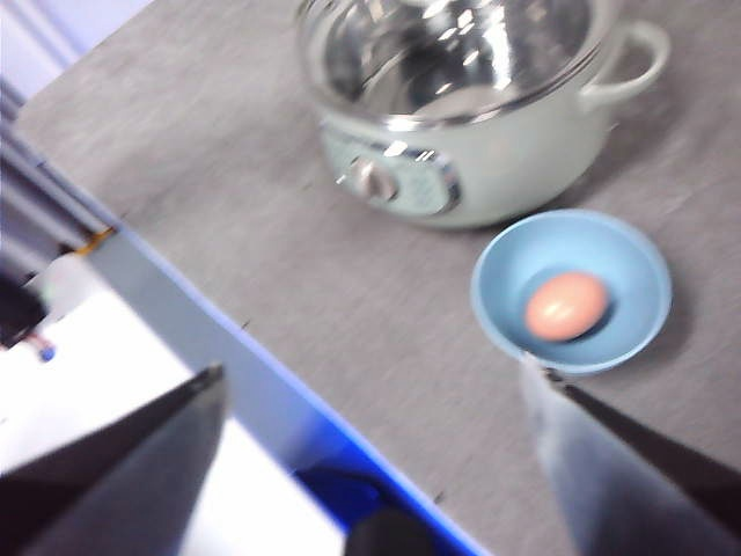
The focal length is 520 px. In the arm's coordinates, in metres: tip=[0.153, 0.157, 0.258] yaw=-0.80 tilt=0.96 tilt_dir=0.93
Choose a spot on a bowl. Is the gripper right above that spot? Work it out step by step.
Bowl: pixel (572, 289)
Going straight down, the gripper lands at: (457, 523)
Gap right in the picture ≈ 0.092 m
Gap up in the picture ≈ 0.139 m
Picture right, in the arm's axes = (cos(yaw), sin(yaw)) = (cos(-0.80), sin(-0.80)) = (0.697, -0.717)
Picture up, in the arm's axes = (-sin(yaw), cos(yaw)) = (0.717, 0.697)
Move = gap right × picture right + gap up × picture up = 0.092 × (0.697, -0.717) + 0.139 × (0.717, 0.697) = (0.164, 0.031) m
Goal = tip + move = (0.153, 0.157) + (0.164, 0.031) = (0.317, 0.188) m
Distance to move = √(0.164² + 0.031²) = 0.167 m
Lined up (within 0.02 m)? 0.167 ≥ 0.02, so no
